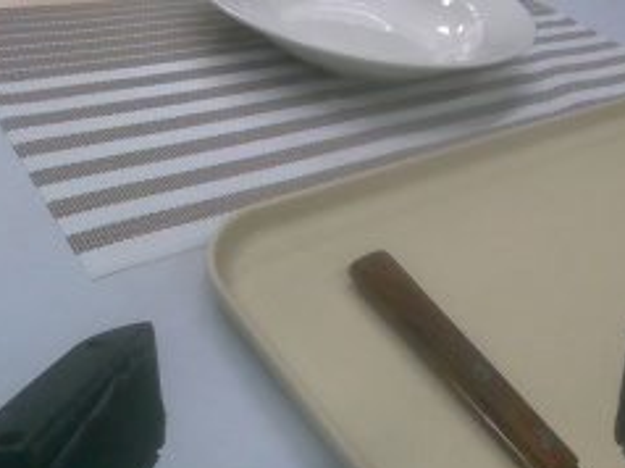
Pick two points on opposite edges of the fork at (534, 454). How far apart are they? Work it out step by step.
Physical size ≈ 1.4 cm
Opposite edges: (521, 467), (556, 435)
Apparent size = √((556 - 521)² + (467 - 435)²) = 47 px
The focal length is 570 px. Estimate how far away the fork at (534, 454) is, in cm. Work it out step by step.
Depth = focal length · physical size / apparent size = 570 · 1.4 / 47 = 17.0 cm
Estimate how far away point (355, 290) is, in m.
0.212
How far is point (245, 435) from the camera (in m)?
0.168
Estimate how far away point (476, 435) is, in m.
0.177
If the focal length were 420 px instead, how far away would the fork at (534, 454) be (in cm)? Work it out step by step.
Depth = focal length · physical size / apparent size = 420 · 1.4 / 47 = 12.5 cm
